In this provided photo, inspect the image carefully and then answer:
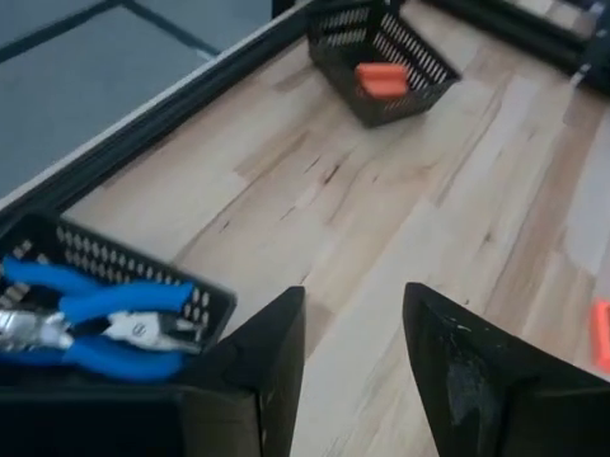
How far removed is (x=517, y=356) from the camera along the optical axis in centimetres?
6.5

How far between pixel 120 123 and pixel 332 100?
0.215m

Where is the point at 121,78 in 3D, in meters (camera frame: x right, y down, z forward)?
(-0.733, -0.602, 1.672)

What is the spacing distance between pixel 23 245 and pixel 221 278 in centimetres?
13.5

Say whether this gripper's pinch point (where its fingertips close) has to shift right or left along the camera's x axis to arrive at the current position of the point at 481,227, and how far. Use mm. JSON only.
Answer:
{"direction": "right", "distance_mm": 151}

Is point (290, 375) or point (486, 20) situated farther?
point (486, 20)

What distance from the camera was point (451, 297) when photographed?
33.8cm

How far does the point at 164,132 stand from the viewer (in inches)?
15.48

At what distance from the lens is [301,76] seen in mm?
466

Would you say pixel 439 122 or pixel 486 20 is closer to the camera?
pixel 439 122

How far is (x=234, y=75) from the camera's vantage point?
17.22 inches

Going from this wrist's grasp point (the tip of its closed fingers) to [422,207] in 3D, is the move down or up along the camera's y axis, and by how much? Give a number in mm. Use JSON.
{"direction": "up", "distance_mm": 40}

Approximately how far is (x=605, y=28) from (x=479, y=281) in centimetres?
47.5

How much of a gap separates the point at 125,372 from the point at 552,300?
1.111ft

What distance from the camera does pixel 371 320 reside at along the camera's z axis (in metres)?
0.320

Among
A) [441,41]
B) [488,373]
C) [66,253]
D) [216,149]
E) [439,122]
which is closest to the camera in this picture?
[488,373]

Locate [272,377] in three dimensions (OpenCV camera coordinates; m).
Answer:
(-0.005, 0.023, 0.064)

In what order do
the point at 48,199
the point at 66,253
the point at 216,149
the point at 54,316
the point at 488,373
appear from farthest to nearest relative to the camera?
the point at 216,149 > the point at 48,199 > the point at 66,253 > the point at 54,316 > the point at 488,373

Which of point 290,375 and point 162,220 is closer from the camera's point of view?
point 290,375

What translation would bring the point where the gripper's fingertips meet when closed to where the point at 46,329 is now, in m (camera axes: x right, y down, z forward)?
(-0.167, 0.039, 0.138)

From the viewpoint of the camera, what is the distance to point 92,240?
278 mm

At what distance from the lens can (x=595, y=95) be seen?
0.517 metres

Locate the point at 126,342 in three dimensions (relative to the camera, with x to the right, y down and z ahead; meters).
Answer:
(-0.117, 0.075, 0.274)

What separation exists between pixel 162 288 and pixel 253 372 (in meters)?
0.206

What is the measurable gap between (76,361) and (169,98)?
0.256 metres

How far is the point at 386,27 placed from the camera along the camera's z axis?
1.584ft

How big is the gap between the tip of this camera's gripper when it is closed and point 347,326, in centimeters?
21.4
